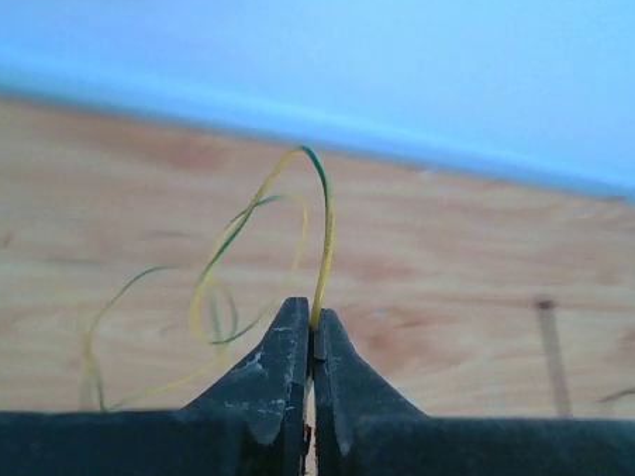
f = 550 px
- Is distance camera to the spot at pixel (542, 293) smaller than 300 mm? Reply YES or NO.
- NO.
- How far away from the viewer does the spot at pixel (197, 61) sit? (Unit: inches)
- Approx. 14.6 in.
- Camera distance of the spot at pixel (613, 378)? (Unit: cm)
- Approx. 54.5 cm.
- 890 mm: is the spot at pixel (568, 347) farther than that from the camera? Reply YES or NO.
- NO.
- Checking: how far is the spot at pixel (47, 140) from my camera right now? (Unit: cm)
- Approx. 35.8 cm.
